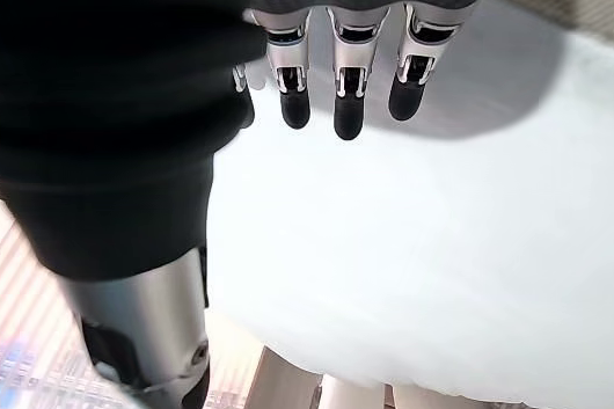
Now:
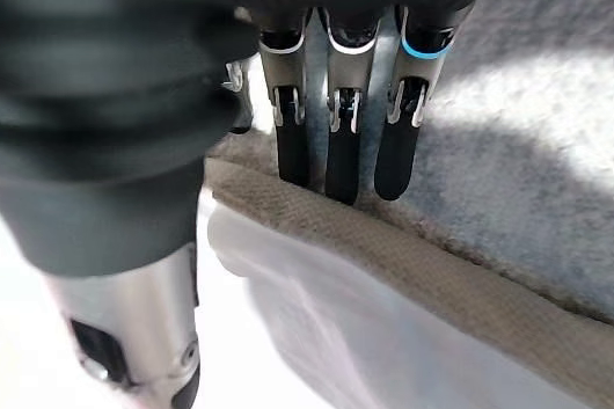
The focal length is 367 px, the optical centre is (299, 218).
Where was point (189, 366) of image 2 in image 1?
on the gripper
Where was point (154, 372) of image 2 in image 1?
on the gripper
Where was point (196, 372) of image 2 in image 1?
on the gripper
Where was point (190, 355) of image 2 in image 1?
on the gripper
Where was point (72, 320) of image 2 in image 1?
on the gripper
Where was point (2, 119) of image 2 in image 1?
on the gripper
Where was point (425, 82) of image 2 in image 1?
on the gripper
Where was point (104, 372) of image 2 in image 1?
on the gripper
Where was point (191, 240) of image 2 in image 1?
on the gripper
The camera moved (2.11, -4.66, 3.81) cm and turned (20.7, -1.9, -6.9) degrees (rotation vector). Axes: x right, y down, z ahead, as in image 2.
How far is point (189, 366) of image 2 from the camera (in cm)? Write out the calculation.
Match in image 1: it moves with the camera, so can't triangulate
Estimated depth: about 8.5 cm
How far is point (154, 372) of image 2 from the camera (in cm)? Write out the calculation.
Match in image 1: it moves with the camera, so can't triangulate
Estimated depth: about 7.8 cm
